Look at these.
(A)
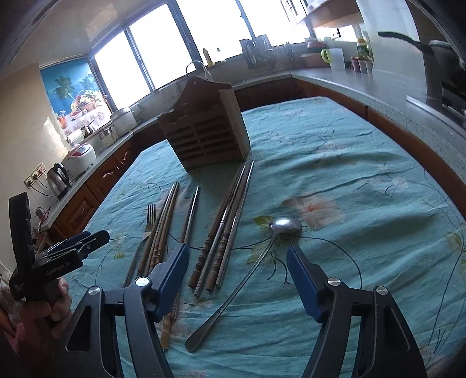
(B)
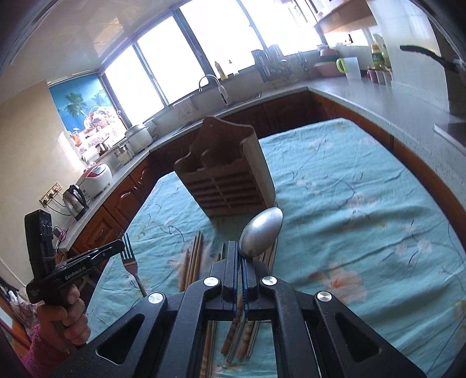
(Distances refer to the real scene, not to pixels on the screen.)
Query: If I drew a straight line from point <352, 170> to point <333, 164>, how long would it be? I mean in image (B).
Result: Around 5.0 centimeters, point to point.
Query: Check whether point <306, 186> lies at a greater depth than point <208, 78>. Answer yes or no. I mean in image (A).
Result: no
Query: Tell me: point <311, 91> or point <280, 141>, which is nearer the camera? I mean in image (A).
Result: Going with point <280, 141>.
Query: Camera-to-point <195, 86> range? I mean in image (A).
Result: Maybe 30.1 centimeters.
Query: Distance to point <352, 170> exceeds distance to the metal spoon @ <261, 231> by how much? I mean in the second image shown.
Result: Roughly 19.8 centimeters.
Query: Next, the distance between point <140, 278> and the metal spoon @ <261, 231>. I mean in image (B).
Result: 34.0 centimeters
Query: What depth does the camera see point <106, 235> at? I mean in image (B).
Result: Approximately 92.9 centimeters.
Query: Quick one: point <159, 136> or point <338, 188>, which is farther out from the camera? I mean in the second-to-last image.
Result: Point <159, 136> sits farther back.
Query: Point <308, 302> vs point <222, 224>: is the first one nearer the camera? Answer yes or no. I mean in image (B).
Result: yes
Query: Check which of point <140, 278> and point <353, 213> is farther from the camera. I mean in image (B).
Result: My answer is point <140, 278>.
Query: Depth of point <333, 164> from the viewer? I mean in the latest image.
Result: Depth: 34.2 centimeters.
